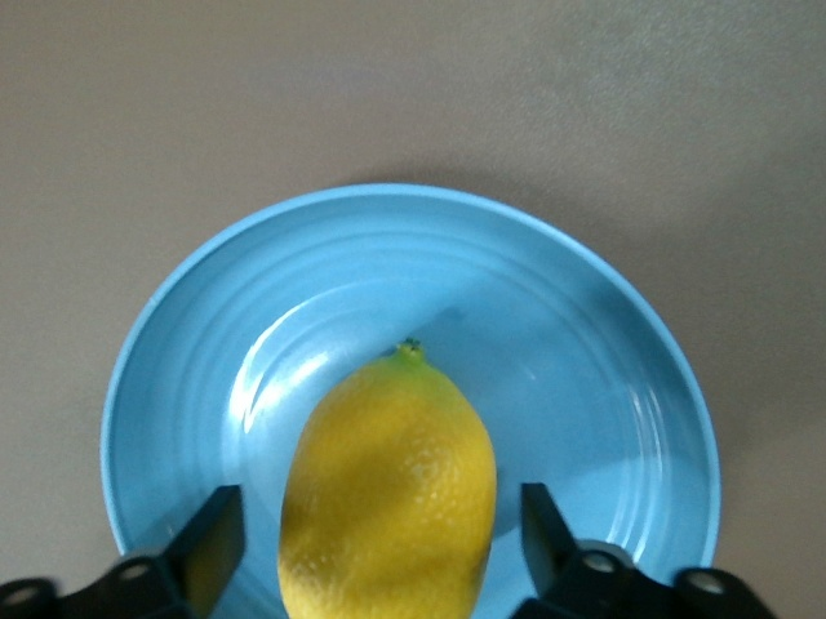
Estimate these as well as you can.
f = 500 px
**Placing a thin print of this photo face down on a lightbox and looking down through the paper, which side would the blue plate at (567, 335) appear on: left or right?
(A) right
(B) left**
(B)

**Someone sharing the camera's viewpoint is told to glance toward the blue plate at (567, 335). With 12 o'clock straight ahead, should they glance nearer 3 o'clock or 9 o'clock?
(A) 3 o'clock
(B) 9 o'clock**
(A)

